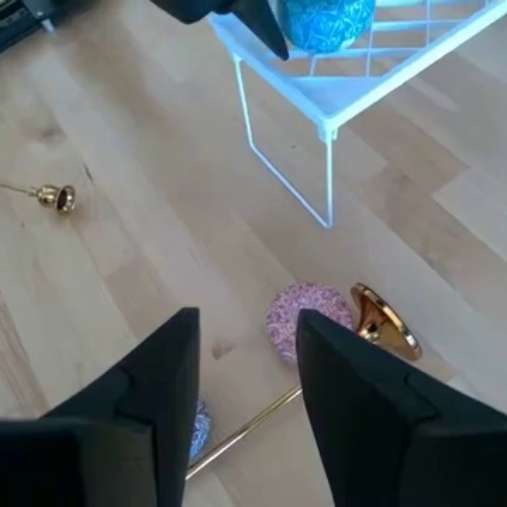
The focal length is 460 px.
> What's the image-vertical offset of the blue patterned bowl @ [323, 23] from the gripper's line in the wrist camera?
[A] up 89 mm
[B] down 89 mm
[A]
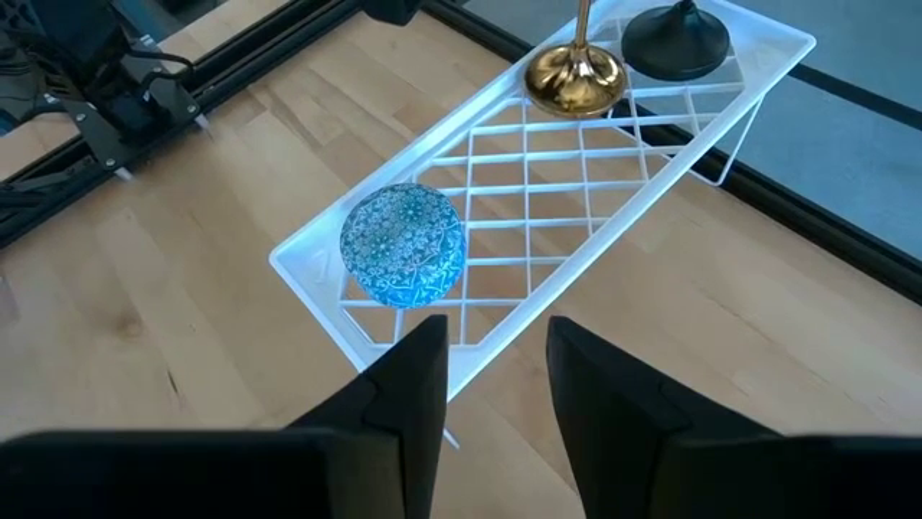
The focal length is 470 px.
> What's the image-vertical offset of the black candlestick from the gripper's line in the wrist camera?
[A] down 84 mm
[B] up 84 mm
[B]
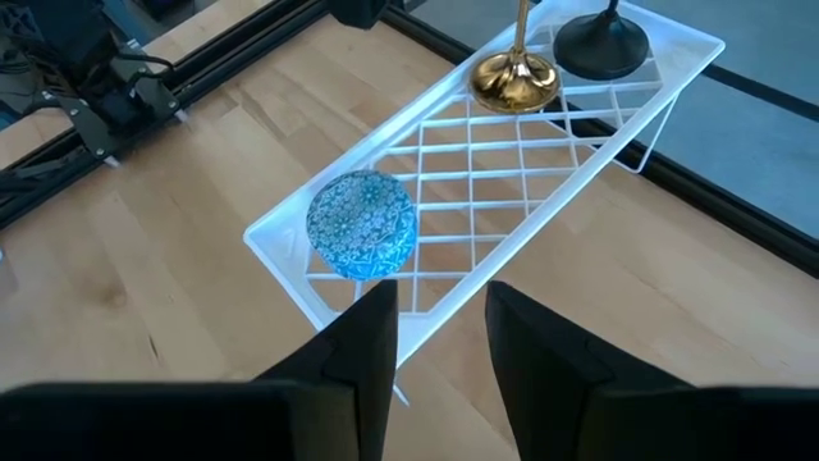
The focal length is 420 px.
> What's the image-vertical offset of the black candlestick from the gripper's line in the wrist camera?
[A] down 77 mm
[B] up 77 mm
[B]
